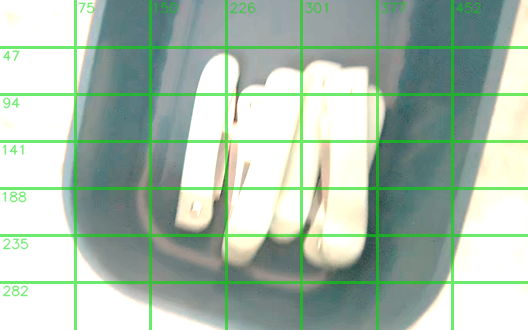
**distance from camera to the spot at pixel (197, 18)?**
20.6 centimeters.

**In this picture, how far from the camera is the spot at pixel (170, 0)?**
20.1 centimeters.

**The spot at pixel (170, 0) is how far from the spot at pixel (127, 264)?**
15.2 centimeters.

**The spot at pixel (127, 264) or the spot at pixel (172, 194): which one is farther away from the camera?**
The spot at pixel (172, 194).

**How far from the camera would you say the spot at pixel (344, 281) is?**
17.6 centimeters.

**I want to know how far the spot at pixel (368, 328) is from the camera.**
13.1 centimeters.

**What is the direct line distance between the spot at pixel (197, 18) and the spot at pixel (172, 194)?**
10.5 centimeters.

